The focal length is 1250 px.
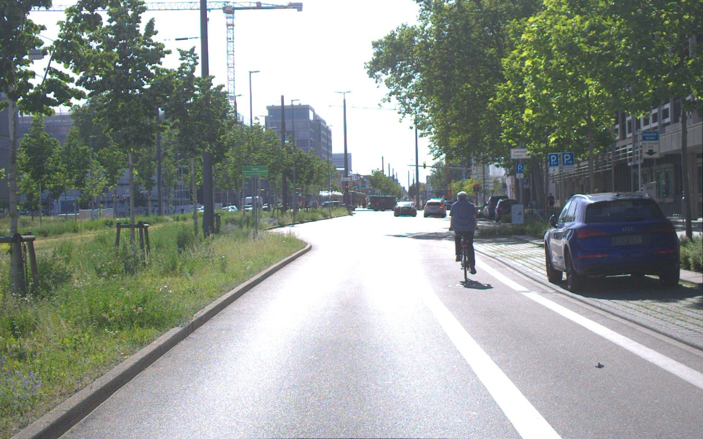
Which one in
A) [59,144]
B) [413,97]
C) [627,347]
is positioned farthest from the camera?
[413,97]

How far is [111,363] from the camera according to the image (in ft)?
38.1

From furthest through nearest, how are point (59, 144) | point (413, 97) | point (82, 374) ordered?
point (413, 97) → point (59, 144) → point (82, 374)

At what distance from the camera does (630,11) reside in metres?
24.9

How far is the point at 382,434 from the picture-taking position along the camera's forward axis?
8.65 metres

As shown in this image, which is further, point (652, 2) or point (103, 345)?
point (652, 2)

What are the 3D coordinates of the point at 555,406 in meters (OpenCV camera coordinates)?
(1.62, 1.50, 9.84)

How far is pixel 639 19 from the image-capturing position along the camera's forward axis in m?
25.1

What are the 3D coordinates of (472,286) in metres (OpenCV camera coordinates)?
(2.47, 1.41, 25.03)

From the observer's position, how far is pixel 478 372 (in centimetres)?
1175

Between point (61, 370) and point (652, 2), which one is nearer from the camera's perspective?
point (61, 370)

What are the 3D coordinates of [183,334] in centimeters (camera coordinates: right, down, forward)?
(-188, 135, 1421)

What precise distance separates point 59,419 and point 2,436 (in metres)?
0.56

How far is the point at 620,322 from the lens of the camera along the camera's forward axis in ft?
56.3

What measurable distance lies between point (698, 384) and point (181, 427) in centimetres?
468

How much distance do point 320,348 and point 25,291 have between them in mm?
4637

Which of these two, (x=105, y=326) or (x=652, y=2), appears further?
(x=652, y=2)

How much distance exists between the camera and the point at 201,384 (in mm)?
11026

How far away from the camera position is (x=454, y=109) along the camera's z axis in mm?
68735

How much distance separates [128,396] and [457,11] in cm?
6547

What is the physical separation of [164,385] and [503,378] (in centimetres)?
305

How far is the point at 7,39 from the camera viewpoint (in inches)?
637

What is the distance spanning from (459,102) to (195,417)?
6017 centimetres
